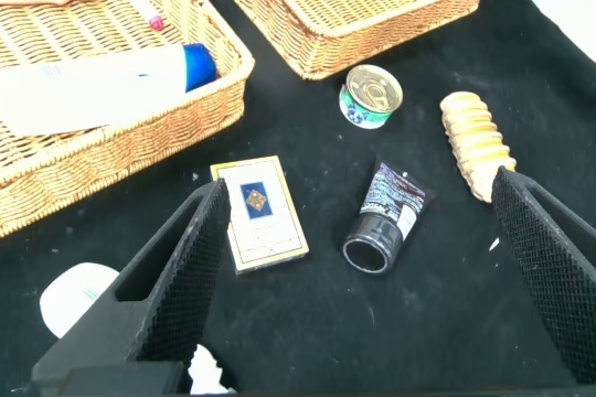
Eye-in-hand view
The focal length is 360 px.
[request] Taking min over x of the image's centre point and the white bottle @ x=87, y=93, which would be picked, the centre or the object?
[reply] the object
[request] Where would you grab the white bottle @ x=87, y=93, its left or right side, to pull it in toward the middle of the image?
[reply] right
